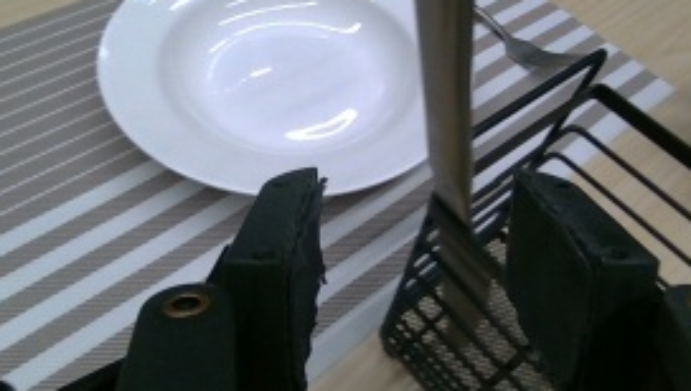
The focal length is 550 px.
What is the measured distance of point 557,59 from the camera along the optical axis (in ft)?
1.221

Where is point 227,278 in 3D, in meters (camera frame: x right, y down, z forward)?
(-0.016, 0.011, 0.076)

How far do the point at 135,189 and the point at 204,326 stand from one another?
24.4 centimetres

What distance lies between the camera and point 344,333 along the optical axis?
25.7cm

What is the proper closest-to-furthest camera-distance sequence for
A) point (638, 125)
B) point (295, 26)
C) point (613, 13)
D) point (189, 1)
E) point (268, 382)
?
1. point (268, 382)
2. point (638, 125)
3. point (189, 1)
4. point (295, 26)
5. point (613, 13)

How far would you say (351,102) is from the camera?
32.9 centimetres

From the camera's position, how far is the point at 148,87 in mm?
296

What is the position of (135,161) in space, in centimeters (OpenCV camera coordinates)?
(-11.3, -1.9, 30.3)

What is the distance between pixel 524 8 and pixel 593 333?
38.6 cm

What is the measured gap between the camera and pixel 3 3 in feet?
1.215

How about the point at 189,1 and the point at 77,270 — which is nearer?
the point at 77,270

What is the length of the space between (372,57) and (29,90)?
20.5cm

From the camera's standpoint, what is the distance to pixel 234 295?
0.076 meters

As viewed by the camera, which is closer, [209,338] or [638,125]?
[209,338]

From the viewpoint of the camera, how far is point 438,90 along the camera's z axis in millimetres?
106

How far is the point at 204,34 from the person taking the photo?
34.0cm

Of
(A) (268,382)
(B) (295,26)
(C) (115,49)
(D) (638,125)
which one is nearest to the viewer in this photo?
(A) (268,382)

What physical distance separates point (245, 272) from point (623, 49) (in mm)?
405

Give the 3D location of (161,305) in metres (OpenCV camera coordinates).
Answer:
(-0.023, 0.014, 0.072)

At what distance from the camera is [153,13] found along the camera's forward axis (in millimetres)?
327

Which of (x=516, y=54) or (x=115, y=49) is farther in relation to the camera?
(x=516, y=54)

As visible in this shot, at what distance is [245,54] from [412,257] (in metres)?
0.210

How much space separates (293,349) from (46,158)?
271mm
